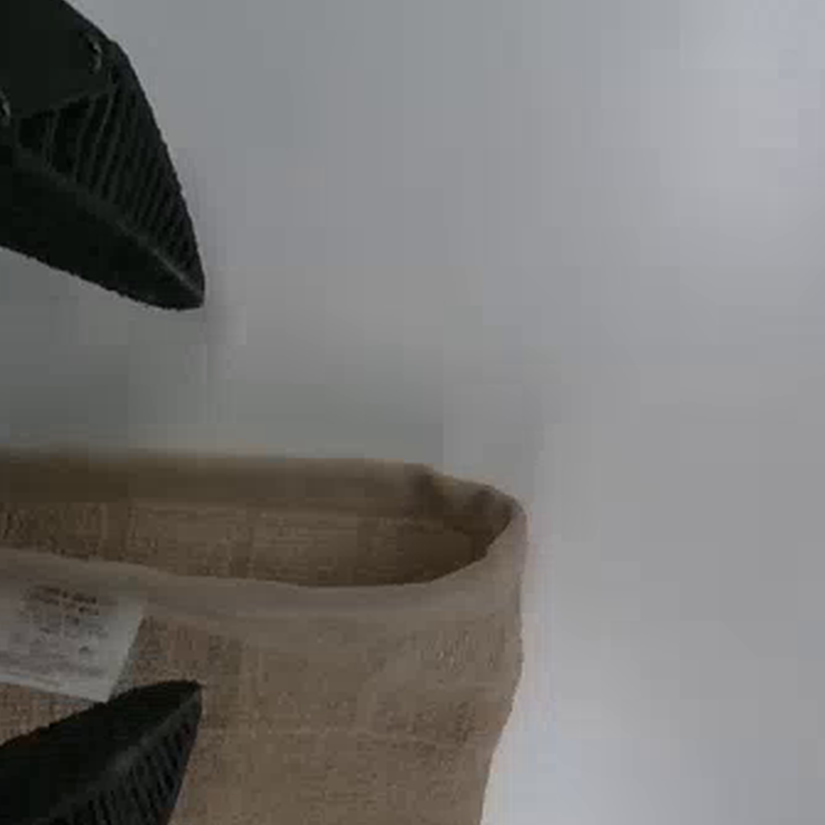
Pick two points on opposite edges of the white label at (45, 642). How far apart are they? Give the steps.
Physical size ~ 2.0 cm
Edges: (36, 687), (56, 590)
Apparent size = sqrt((56 - 36)**2 + (687 - 590)**2) = 99 px
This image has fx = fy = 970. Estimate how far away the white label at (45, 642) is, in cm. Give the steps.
Distance = focal length * physical size / apparent size = 970 * 2.0 / 99 = 19.6 cm
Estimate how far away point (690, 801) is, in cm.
33.6
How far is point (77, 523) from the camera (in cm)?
20.8
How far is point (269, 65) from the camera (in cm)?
20.0
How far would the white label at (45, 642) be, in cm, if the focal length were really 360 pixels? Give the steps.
Distance = focal length * physical size / apparent size = 360 * 2.0 / 99 = 7.3 cm
